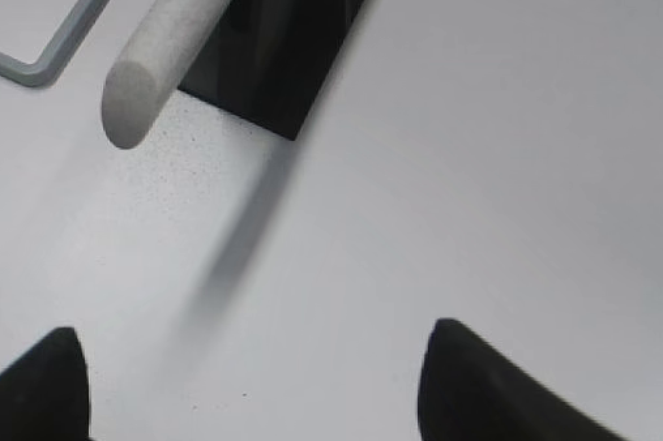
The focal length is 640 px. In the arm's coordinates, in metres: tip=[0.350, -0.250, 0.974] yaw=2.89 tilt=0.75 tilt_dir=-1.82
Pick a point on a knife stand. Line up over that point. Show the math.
Knife stand: at (295, 33)
Where the gripper would land: (250, 426)
Gap right in the picture ≈ 0.026 m
Gap up in the picture ≈ 0.213 m
Picture right, in the arm's axes = (cos(yaw), sin(yaw)) = (cos(2.89), sin(2.89)) = (-0.969, 0.249)
Picture up, in the arm's axes = (-sin(yaw), cos(yaw)) = (-0.249, -0.969)
Move = gap right × picture right + gap up × picture up = 0.026 × (-0.969, 0.249) + 0.213 × (-0.249, -0.969) = (-0.078, -0.200) m
New position = tip + move = (0.350, -0.250) + (-0.078, -0.200) = (0.272, -0.450) m
Length of the move = √((-0.078)² + (-0.200)²) = 0.215 m
Lined up before the move (within 0.02 m)? 0.215 ≥ 0.02, so no
